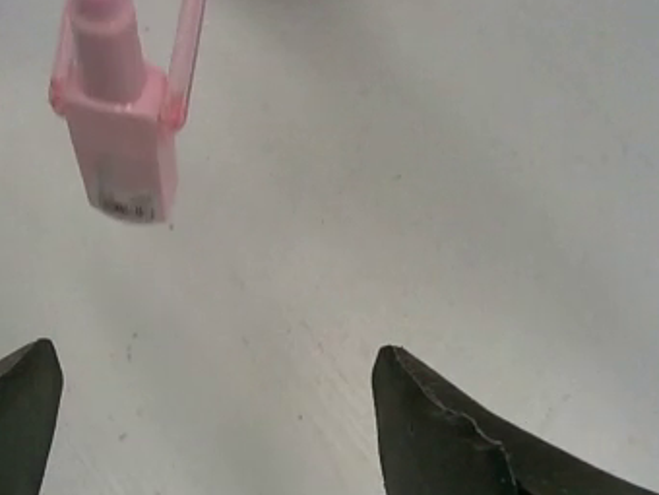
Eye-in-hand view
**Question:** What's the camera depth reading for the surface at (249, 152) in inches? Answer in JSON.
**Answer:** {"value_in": 13.1}

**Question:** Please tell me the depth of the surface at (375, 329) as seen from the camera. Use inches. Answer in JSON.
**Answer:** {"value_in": 12.5}

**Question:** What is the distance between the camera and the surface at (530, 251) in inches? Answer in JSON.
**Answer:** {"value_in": 13.0}

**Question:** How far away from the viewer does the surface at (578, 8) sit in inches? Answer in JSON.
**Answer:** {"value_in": 14.3}

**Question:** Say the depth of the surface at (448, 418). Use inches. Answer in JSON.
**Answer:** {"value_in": 4.2}

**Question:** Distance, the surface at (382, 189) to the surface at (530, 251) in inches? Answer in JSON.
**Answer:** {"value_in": 2.6}

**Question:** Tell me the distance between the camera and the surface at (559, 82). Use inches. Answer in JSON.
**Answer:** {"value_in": 13.9}

